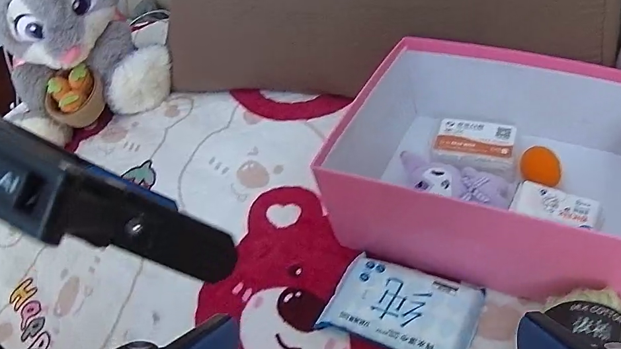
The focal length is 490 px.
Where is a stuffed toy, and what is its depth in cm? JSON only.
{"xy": [455, 182], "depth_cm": 45.7}
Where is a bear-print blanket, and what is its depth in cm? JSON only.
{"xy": [235, 170], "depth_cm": 57.3}
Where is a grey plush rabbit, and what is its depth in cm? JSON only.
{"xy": [55, 15], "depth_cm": 49.0}
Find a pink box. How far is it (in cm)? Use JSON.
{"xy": [606, 122], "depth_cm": 47.0}
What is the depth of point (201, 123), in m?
0.645
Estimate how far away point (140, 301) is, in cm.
45.4
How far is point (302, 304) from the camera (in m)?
0.437
